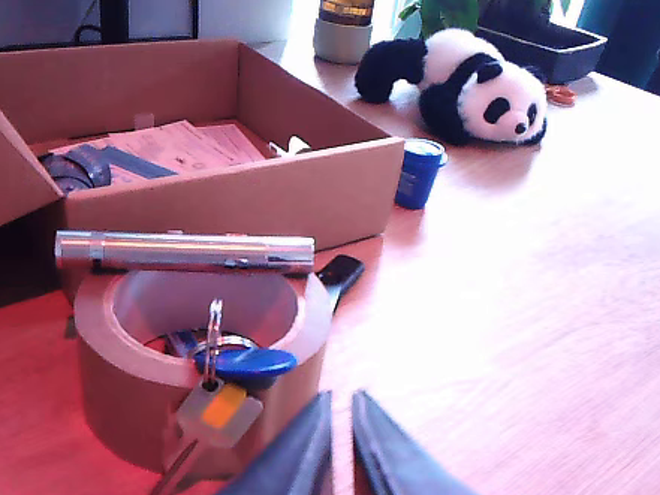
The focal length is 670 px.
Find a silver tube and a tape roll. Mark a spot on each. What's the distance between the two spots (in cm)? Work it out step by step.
Silver tube: at (114, 250), depth: about 28.2 cm
Tape roll: at (136, 385), depth: about 24.4 cm
Offset across the image: about 5.4 cm
Depth offset = 28.2 - 24.4 = 3.8 cm
Straight-line distance = sqrt(offset across the image^2 + depth offset^2) = sqrt(5.4^2 + 3.8^2) = 6.6 cm
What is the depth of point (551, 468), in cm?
29.7
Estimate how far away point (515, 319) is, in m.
0.387
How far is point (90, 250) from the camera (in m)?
0.280
